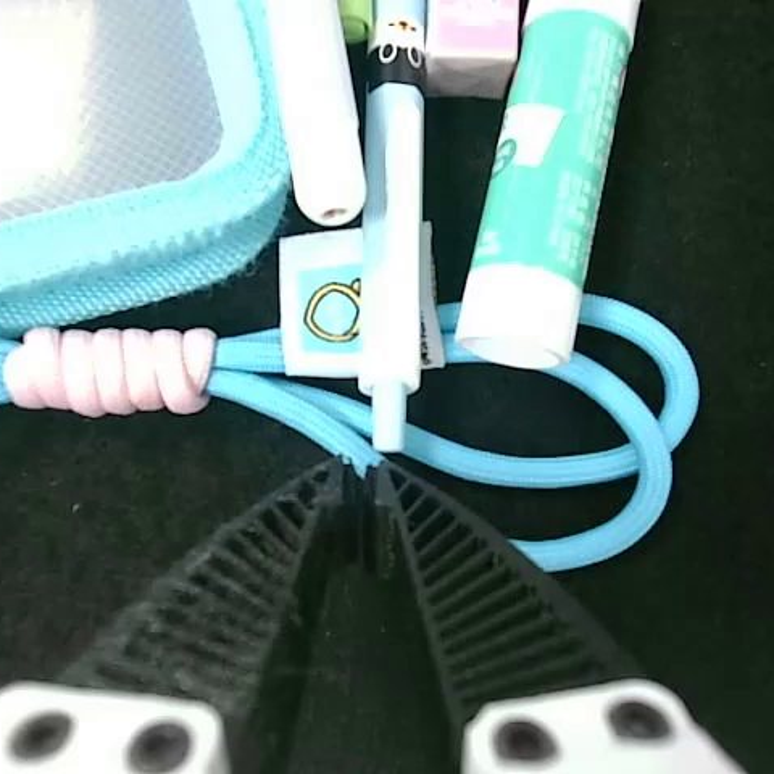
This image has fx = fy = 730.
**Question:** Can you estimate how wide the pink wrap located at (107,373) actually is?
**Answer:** From the image, the width of the pink wrap located at (107,373) is estimated at 1.5 centimeters.

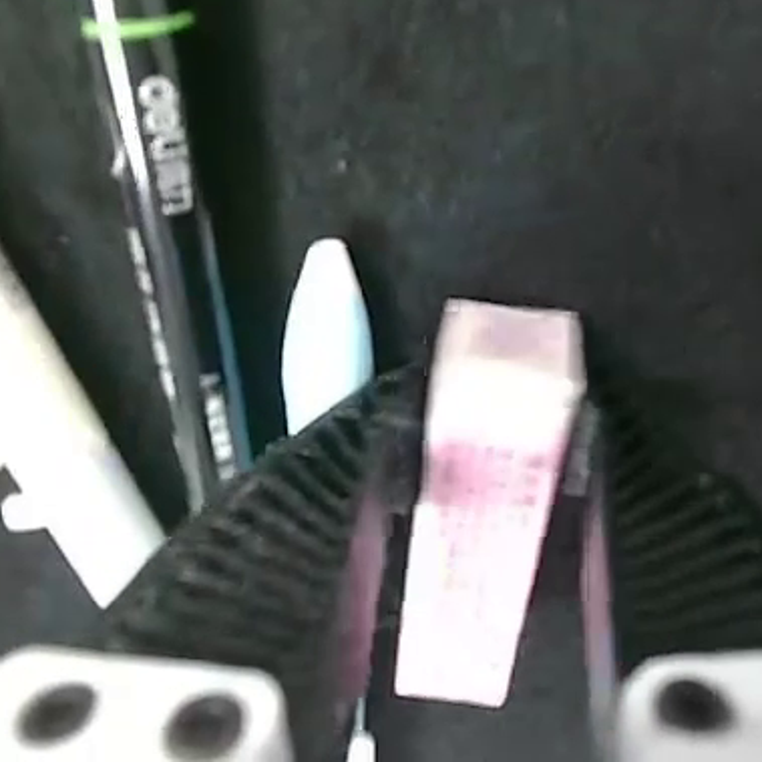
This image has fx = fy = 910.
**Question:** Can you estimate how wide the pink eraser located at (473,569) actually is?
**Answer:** From the image, the width of the pink eraser located at (473,569) is estimated at 1.8 centimeters.

